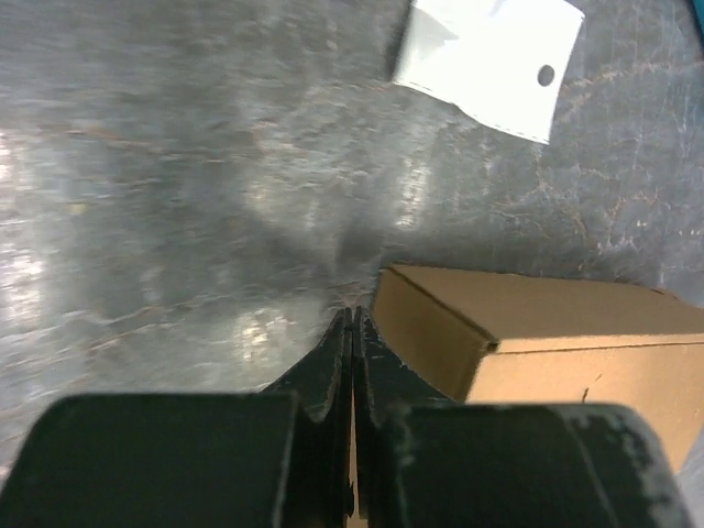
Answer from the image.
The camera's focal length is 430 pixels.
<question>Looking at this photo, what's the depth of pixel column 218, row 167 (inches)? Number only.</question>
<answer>5.1</answer>
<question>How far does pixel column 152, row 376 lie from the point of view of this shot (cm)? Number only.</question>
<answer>14.4</answer>
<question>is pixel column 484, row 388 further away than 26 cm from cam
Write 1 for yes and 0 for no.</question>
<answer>0</answer>
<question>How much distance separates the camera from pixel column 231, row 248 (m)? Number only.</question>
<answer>0.140</answer>
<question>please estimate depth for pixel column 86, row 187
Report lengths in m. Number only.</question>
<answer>0.117</answer>
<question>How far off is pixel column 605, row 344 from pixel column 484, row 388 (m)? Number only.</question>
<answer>0.057</answer>
